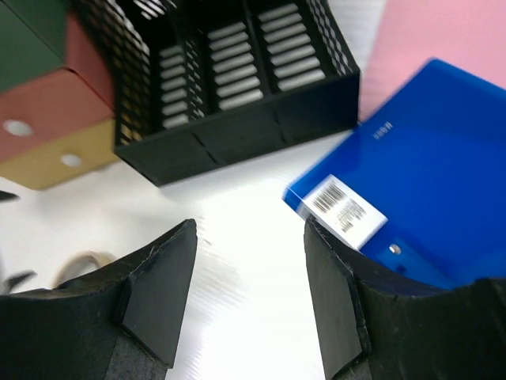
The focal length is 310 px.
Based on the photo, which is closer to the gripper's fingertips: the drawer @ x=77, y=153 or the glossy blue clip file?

the glossy blue clip file

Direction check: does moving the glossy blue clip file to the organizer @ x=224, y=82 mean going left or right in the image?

left

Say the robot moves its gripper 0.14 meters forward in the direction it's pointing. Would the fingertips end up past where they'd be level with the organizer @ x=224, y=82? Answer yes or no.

no

